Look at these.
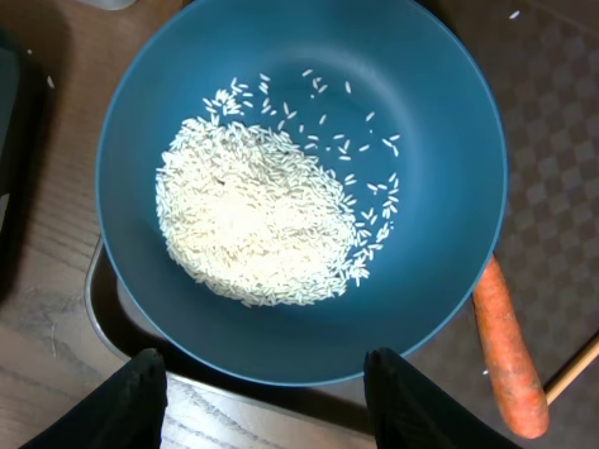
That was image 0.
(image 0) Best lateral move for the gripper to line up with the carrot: right.
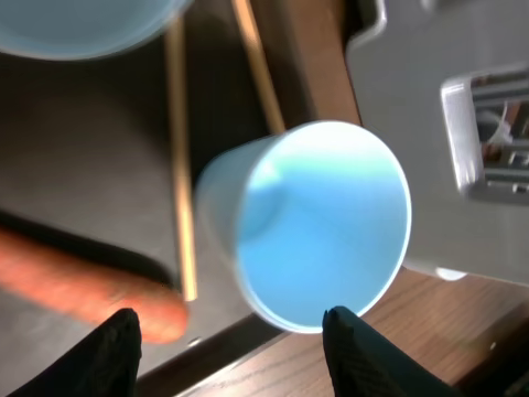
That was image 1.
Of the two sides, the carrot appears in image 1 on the left.
